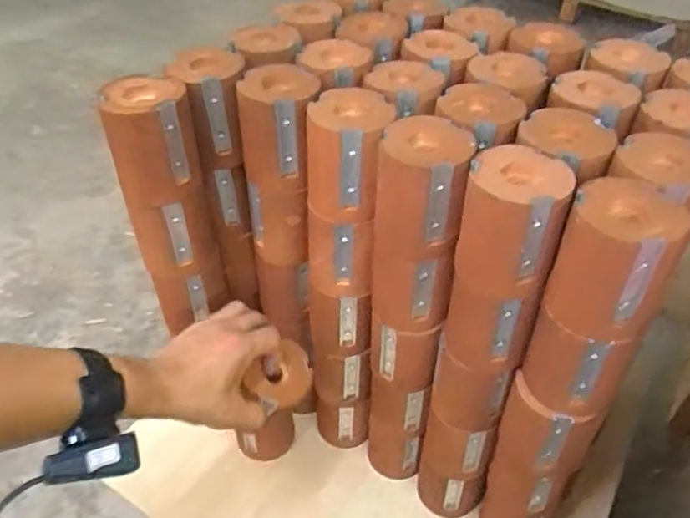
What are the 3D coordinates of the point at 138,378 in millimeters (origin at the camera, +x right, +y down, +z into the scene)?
(-174, 101, 511)

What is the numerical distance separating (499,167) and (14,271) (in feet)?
4.781

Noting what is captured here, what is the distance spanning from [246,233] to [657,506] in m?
1.015

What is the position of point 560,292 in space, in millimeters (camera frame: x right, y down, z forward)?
(167, 26, 471)

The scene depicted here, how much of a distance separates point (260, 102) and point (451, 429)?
1.248 ft

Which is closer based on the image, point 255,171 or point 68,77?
point 255,171

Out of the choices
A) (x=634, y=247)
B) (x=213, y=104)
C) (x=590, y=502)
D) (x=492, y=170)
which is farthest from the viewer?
(x=590, y=502)

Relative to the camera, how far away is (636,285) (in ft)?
1.407

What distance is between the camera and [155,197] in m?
0.574

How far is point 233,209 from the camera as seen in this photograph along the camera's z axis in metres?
0.677

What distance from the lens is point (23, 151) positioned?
1.884 metres

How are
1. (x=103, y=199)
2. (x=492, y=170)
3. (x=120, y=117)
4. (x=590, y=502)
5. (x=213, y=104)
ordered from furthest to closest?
1. (x=103, y=199)
2. (x=590, y=502)
3. (x=213, y=104)
4. (x=120, y=117)
5. (x=492, y=170)

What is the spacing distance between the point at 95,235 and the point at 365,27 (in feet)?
4.150

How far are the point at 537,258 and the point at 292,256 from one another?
271mm

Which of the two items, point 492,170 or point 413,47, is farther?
point 413,47

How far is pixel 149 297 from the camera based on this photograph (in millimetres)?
1491

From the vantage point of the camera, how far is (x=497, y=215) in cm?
45.1

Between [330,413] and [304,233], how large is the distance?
282 mm

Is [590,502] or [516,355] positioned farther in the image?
[590,502]

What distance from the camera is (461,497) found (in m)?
0.725

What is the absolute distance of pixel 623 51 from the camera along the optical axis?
60.4cm

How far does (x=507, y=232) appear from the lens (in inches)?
18.01

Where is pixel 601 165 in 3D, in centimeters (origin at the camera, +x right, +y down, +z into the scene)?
(20.1, -7.3, 47.6)
